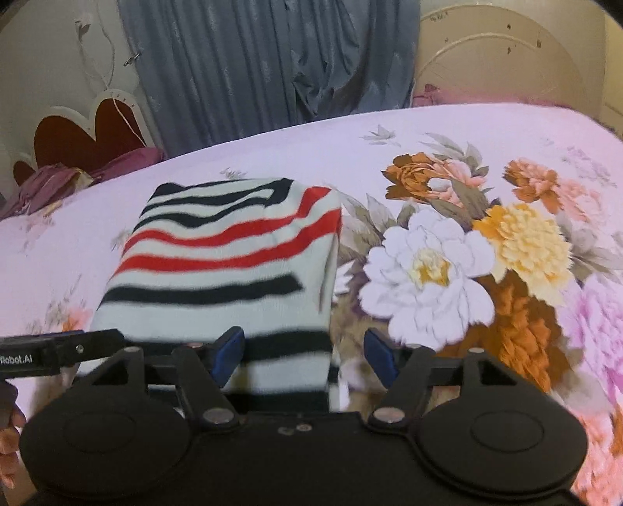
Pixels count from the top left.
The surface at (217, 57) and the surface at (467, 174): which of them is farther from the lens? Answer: surface at (217, 57)
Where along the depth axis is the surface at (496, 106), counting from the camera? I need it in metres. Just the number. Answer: 0.425
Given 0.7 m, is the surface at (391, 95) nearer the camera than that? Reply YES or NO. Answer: NO
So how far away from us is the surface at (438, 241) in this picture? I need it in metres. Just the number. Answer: 0.246
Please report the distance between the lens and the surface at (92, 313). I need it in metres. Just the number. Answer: 0.268
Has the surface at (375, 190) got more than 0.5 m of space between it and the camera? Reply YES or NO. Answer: NO
